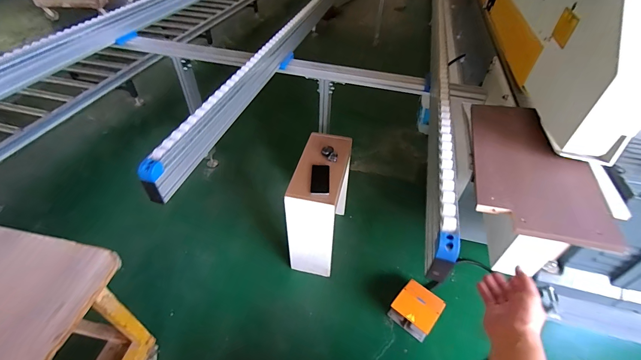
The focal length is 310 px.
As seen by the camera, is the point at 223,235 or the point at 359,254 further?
the point at 223,235

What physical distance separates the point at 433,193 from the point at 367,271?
2.984ft

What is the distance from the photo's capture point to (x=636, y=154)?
83.8 centimetres

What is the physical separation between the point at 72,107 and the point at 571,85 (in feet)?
9.028

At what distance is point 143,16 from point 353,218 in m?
1.689

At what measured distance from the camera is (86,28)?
1.435m

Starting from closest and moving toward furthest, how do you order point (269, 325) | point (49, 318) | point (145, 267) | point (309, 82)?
1. point (49, 318)
2. point (269, 325)
3. point (145, 267)
4. point (309, 82)

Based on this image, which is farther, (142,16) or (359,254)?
(142,16)

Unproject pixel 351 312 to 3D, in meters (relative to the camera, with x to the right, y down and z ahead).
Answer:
(0.140, 0.596, 1.380)

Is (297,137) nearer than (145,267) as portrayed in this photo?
No

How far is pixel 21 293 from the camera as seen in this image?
0.768 m

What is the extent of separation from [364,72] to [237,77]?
0.636m

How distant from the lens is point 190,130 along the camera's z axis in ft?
2.771

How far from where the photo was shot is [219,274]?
1.551 m

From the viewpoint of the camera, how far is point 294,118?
2295mm

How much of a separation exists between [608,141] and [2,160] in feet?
9.218

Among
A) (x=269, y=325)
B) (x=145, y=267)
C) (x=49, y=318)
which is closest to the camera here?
(x=49, y=318)

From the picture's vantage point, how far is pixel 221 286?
1.493 metres

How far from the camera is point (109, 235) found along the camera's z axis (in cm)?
164.6

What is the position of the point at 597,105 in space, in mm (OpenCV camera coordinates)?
(562, -152, 624)

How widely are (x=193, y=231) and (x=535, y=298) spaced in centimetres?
171.7

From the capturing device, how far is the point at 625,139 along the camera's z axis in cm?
65.5

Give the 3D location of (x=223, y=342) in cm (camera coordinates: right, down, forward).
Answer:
(-40.0, 67.3, 127.1)
